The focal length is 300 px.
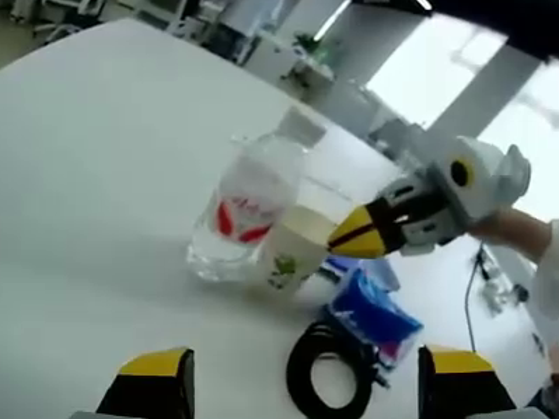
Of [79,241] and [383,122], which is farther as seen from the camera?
[383,122]

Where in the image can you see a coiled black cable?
(331, 373)

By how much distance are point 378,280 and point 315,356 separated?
0.681 ft

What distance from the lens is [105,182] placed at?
0.28 m

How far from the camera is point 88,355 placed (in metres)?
0.16

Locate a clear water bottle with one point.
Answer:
(247, 199)

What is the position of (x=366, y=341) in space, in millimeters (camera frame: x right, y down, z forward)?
(104, 159, 324)

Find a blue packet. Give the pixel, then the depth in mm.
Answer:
[376,310], 339 mm

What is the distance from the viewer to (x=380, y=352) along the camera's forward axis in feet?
1.07

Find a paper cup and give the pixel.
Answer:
(293, 247)

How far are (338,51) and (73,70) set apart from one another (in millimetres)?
5841

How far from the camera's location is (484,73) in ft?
8.37

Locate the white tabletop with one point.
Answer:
(30, 230)

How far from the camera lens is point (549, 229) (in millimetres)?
239

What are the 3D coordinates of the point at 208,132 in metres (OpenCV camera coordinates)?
(-0.124, -0.133, 0.493)

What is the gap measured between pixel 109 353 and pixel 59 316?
4.8 cm

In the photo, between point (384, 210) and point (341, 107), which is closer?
point (384, 210)

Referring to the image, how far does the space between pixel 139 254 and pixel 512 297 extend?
1.66m

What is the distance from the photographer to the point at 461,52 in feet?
9.51

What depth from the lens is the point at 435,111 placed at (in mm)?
3052

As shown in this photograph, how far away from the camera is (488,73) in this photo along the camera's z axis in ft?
8.22
